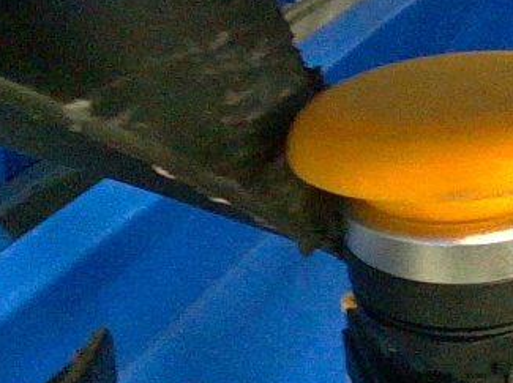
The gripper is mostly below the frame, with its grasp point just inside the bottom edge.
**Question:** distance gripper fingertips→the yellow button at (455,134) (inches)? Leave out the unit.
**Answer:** 2.0

